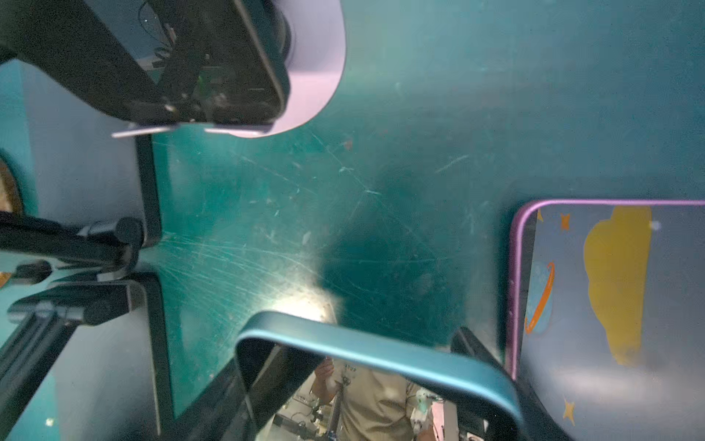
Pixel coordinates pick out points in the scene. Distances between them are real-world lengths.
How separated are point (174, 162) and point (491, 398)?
0.159 m

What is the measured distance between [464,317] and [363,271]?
4.8cm

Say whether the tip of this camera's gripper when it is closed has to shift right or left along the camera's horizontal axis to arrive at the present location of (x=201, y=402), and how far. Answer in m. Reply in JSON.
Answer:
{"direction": "left", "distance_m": 0.034}

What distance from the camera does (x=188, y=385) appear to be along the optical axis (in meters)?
0.136

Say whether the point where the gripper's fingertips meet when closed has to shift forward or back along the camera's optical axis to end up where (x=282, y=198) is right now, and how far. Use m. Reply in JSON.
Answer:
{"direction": "forward", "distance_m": 0.027}

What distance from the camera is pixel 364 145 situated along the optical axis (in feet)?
0.370

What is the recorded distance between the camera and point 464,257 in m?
0.107

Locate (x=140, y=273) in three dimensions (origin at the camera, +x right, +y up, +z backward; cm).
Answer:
(-11.7, -3.6, -13.6)

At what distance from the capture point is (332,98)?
4.50 inches

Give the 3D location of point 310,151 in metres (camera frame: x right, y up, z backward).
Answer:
(-0.021, 0.023, -0.117)

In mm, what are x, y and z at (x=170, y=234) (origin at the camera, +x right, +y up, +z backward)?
(-99, -16, -133)

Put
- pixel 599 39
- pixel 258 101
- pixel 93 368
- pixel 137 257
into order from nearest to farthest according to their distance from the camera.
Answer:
1. pixel 258 101
2. pixel 599 39
3. pixel 137 257
4. pixel 93 368

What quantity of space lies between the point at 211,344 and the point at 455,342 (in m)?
0.123

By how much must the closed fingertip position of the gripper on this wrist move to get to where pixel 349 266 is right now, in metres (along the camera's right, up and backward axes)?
(-0.001, 0.023, -0.022)

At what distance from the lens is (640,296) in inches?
3.69

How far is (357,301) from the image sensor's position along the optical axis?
11.6cm

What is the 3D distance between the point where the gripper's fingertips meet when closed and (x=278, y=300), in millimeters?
47

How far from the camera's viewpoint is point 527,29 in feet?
0.325

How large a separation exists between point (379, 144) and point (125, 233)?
12.7cm

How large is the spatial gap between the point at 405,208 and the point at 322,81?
6.7cm

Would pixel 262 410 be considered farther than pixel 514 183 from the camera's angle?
No

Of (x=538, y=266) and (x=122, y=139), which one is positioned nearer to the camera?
(x=538, y=266)

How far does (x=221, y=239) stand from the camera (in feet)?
0.421

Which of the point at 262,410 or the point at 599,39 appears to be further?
the point at 599,39

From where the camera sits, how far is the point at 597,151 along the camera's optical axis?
96 millimetres

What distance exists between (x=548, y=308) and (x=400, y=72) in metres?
0.110

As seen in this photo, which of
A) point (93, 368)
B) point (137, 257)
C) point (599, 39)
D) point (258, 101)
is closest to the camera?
point (258, 101)
